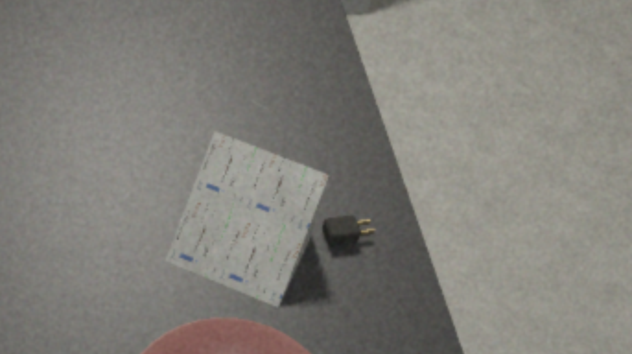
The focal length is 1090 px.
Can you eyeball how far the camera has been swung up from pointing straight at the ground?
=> 42 degrees
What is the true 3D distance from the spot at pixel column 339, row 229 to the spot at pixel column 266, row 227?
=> 9 cm
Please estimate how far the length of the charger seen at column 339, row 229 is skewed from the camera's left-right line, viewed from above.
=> 17 degrees
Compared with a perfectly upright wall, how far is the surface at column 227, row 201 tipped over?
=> 46 degrees
